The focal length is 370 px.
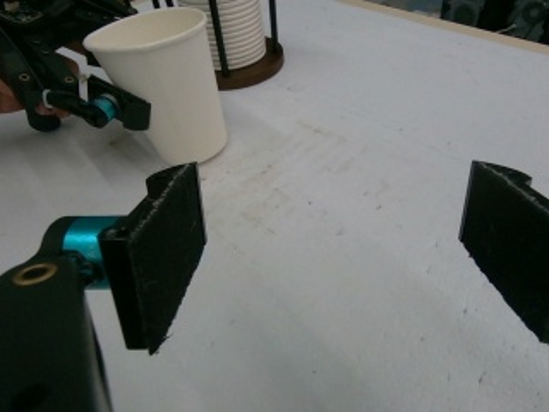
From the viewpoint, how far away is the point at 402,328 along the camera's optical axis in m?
0.178

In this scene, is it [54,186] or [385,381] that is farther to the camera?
[54,186]

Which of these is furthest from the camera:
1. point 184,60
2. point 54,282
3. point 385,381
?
point 184,60

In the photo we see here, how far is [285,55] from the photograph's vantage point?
1.323 feet

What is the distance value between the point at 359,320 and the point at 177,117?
173mm

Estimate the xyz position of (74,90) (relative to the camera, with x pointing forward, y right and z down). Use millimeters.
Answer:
(239, -122, -71)

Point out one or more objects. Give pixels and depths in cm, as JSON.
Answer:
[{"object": "cup", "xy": [163, 88], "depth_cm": 24.1}]

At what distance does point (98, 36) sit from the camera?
0.248 m

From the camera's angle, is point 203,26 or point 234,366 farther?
point 203,26

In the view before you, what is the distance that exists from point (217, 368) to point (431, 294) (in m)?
0.113

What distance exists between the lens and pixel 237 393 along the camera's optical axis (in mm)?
167

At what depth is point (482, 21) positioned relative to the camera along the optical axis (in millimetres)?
1452

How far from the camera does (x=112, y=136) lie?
1.072 ft

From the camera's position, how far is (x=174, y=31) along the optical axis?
0.901ft

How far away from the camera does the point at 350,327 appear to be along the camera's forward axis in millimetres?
182

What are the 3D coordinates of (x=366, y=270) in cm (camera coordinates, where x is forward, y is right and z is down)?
(20.4, 5.1, 3.6)

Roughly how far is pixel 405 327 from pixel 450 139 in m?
0.162

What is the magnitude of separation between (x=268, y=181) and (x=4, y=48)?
0.177 metres
